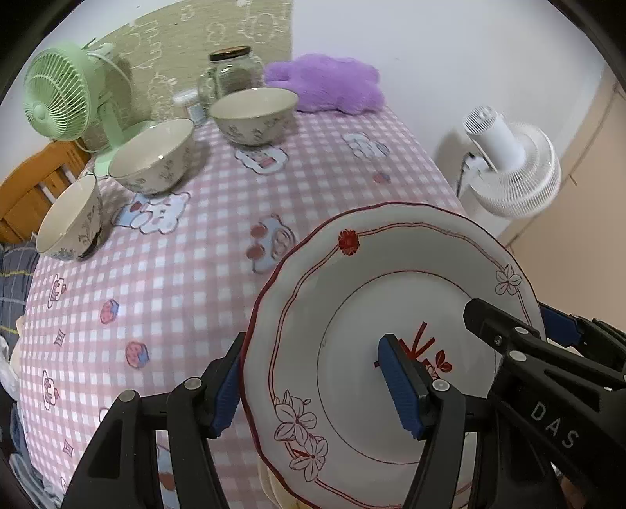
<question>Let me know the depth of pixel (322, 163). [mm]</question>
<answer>294</answer>
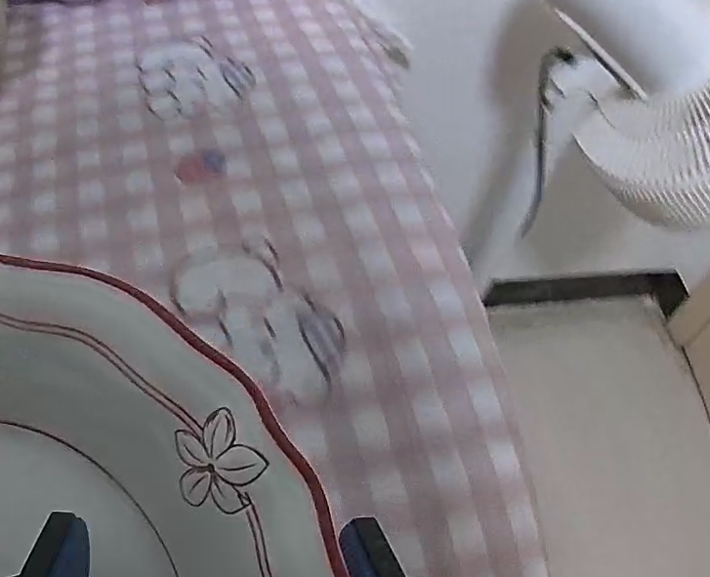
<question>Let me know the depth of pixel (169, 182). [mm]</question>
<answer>279</answer>
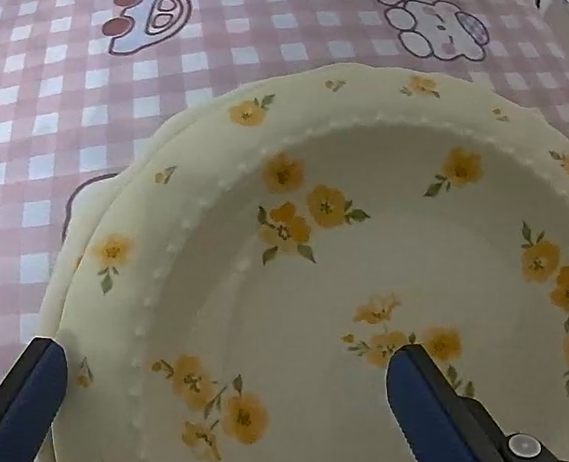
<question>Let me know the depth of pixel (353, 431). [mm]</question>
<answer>136</answer>
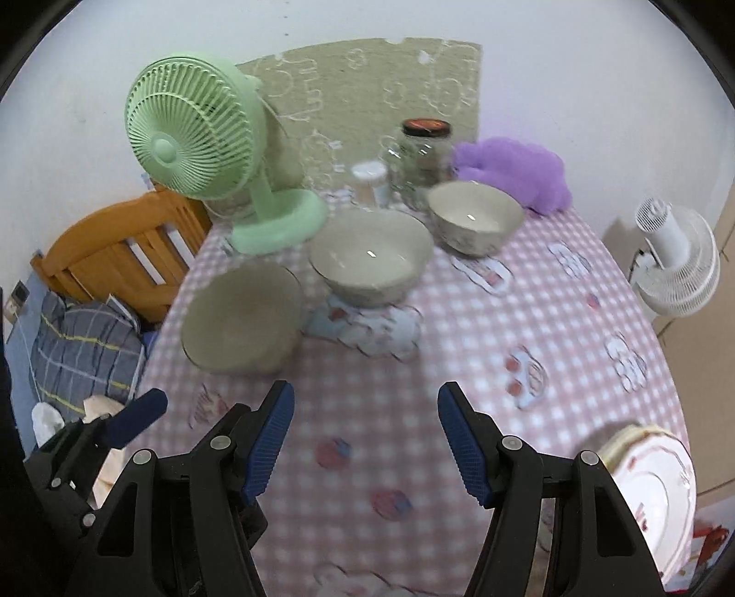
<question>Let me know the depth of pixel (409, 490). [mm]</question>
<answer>199</answer>
